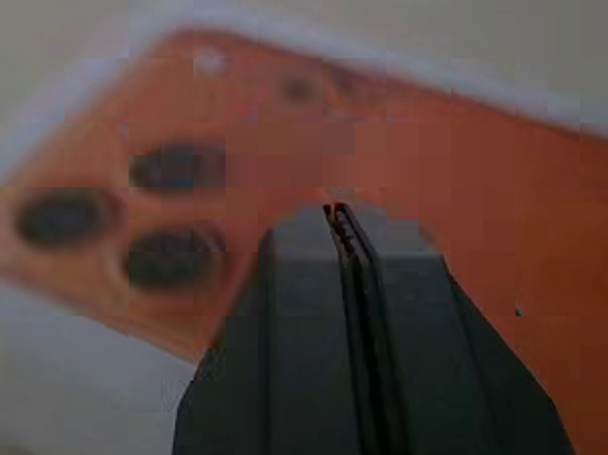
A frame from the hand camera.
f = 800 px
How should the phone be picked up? Grip it gently by its side edges, keeping the jaws off the camera lenses.
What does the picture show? A dark gripper with its jaws nearly closed is above a blurry orange phone with three camera lenses, lying on a pale surface.
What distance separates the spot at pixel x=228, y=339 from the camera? It's about 7.4 centimetres away.
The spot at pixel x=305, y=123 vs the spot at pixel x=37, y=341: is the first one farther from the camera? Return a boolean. true
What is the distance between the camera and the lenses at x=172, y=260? Looks like 11.8 centimetres.
